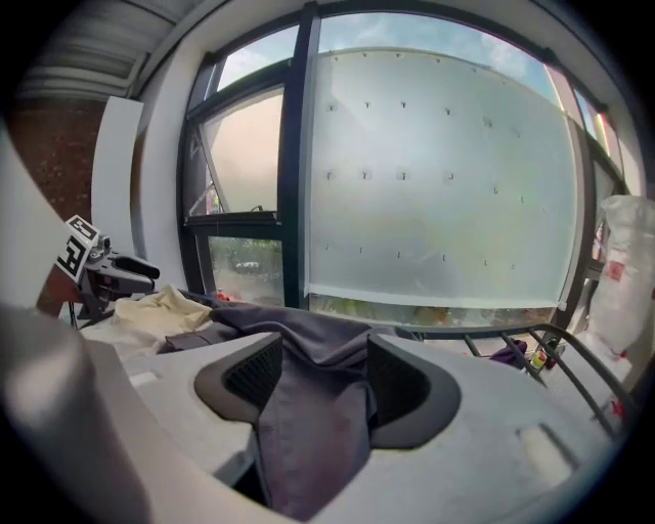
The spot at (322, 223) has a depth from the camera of 674 millimeters.
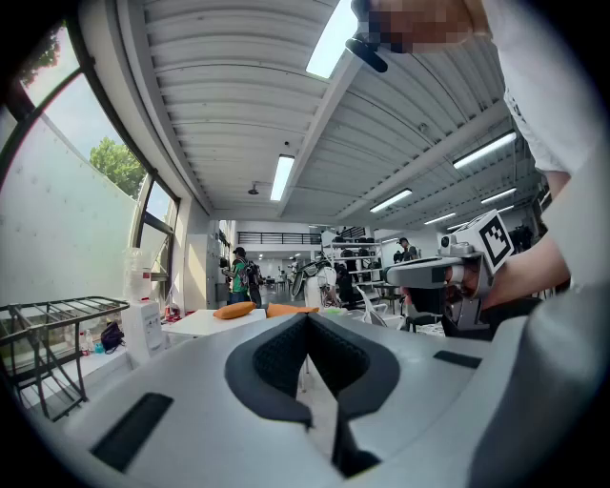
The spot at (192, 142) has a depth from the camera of 1438 millimeters.
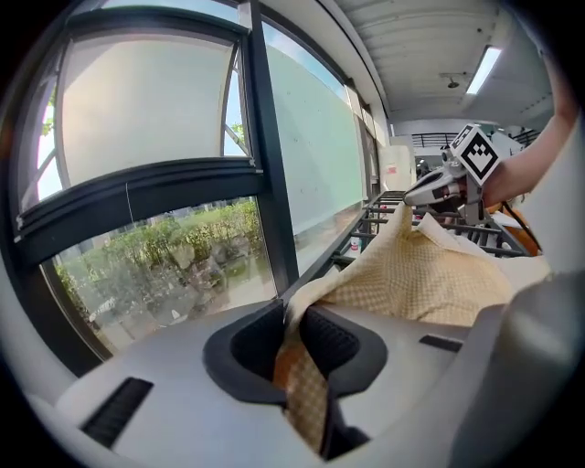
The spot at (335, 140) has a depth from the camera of 1041 millimeters.
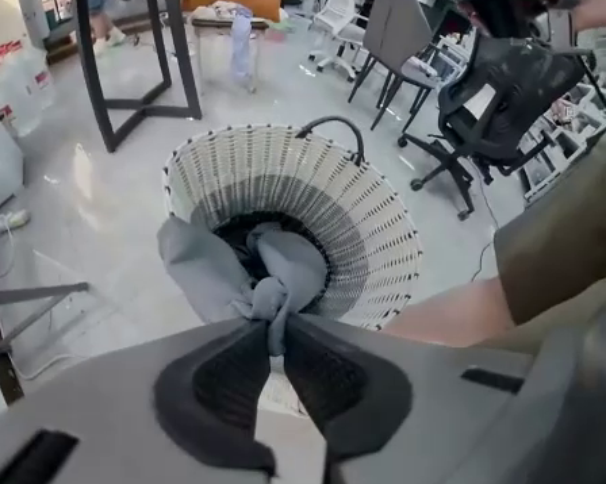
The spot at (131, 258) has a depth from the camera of 529 millimeters.
